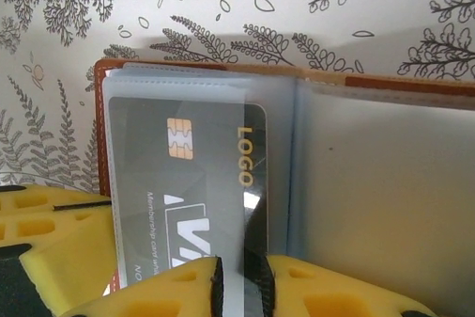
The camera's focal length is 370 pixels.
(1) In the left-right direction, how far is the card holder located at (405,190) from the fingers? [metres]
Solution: 0.030 m to the right
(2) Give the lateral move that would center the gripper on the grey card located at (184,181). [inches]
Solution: 0.6 in to the left
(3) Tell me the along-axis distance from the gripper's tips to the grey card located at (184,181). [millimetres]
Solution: around 17 mm
